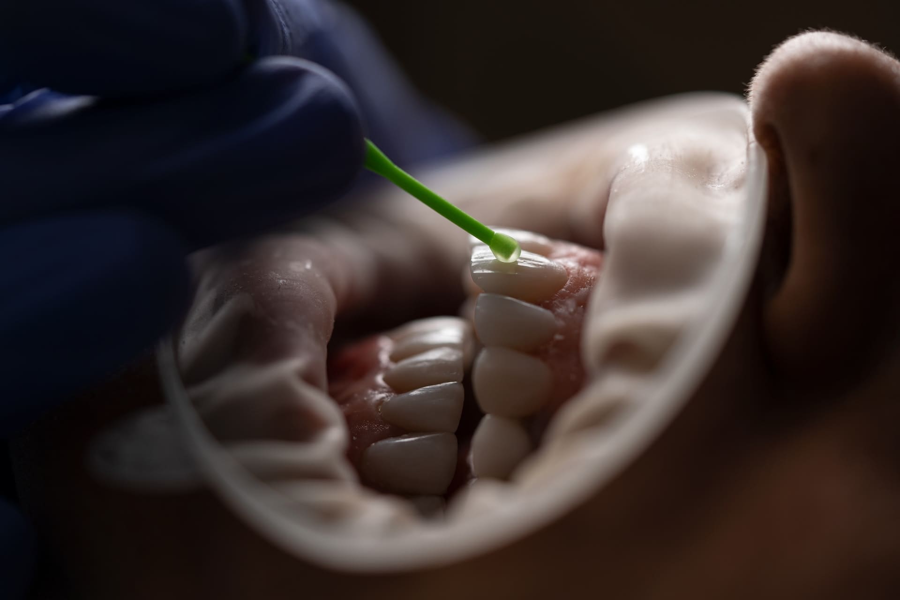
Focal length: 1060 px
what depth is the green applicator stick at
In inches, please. 4.8 in.
